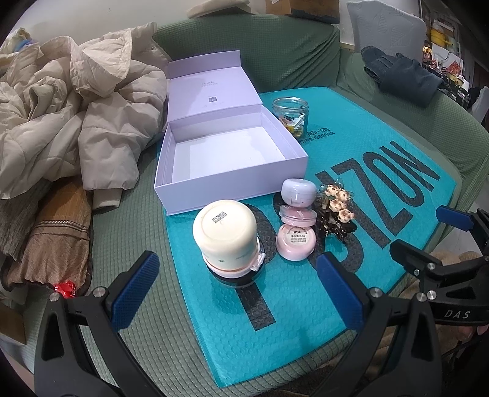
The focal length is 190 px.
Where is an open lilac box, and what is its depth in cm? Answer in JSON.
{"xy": [226, 159], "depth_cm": 35.3}
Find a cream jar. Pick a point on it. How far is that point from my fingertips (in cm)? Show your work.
Where the fingertips would meet: pixel (238, 245), depth ≈ 13.1 cm
Cream jar: pixel (224, 235), depth ≈ 14.1 cm
Forward = object depth - fingertip depth = 14.1 - 13.1 = 1.0 cm
Right of the fingertips ≈ -1.0 cm
Down from the fingertips ≈ -0.5 cm
Straight-line distance = √(forward² + right² + down²) = √(1.0² + (-1.0)² + (-0.5)²) = 1.5 cm
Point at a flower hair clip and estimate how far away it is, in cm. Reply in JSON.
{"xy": [336, 208], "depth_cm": 21.8}
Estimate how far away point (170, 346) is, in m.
0.155
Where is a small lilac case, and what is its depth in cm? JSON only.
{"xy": [299, 192], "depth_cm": 23.8}
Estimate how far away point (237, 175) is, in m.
0.249
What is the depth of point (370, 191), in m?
0.272
